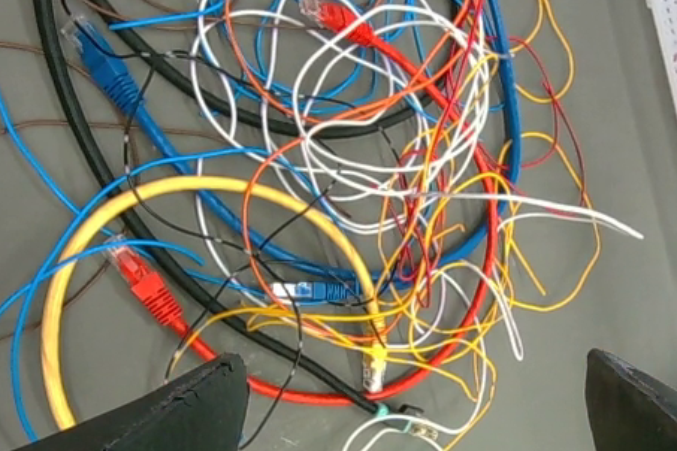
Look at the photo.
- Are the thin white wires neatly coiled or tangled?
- Loosely tangled
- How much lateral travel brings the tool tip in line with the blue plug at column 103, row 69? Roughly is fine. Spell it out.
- left: one hundred thirty-six millimetres
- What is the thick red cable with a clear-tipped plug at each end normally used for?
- Connecting devices to a network
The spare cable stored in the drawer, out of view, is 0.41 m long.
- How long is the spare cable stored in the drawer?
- The spare cable in the drawer is 0.41 m long.
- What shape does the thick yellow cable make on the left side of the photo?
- It bends round in a wide arch.
